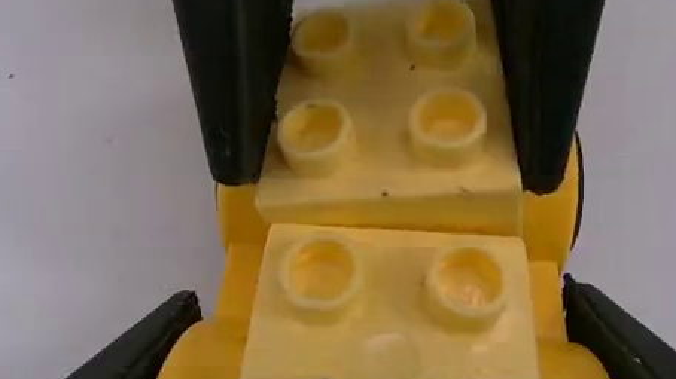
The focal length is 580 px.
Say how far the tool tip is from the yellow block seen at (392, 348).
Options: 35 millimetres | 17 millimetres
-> 35 millimetres
